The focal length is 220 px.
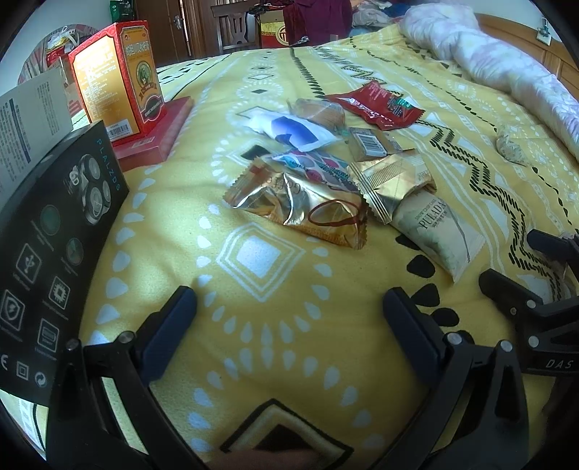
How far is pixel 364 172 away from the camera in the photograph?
0.123 m

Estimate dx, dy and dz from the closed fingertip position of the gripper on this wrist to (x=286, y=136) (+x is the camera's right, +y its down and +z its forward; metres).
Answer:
(0.001, -0.107, 0.032)

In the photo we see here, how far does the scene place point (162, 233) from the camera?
121mm

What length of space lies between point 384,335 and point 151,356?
0.305ft

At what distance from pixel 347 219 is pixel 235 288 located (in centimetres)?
6.5

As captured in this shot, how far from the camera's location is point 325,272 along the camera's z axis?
10.4cm

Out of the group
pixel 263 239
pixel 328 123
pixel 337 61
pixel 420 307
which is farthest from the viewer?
pixel 337 61

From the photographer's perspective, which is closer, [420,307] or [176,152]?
[420,307]

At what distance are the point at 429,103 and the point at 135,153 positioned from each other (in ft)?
1.420

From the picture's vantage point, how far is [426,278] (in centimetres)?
9.7

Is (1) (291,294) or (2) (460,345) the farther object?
(1) (291,294)

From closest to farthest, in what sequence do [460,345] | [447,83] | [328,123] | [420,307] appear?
[460,345] < [420,307] < [328,123] < [447,83]

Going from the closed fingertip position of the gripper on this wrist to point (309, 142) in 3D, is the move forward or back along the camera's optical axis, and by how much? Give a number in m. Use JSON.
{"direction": "forward", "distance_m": 0.023}

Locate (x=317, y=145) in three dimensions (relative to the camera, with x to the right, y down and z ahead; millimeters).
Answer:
(23, -61, 152)

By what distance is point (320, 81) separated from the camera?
32.7 centimetres

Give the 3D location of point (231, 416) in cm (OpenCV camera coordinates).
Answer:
(-2.1, 7.2, 6.1)

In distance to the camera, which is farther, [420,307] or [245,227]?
[245,227]

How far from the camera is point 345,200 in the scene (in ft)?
0.370

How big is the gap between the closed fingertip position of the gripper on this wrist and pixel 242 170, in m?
0.089

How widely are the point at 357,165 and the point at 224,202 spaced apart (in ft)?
0.281

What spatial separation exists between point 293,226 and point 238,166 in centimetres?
7.4

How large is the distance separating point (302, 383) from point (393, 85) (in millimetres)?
484

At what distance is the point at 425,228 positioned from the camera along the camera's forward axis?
0.108 m

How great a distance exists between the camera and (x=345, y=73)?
0.376 m

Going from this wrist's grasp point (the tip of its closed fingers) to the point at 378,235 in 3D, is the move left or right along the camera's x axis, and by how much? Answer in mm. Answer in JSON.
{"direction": "right", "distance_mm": 52}

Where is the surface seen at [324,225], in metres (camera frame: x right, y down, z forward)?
(0.020, -0.002, 0.115)

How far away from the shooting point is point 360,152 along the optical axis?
0.481 feet
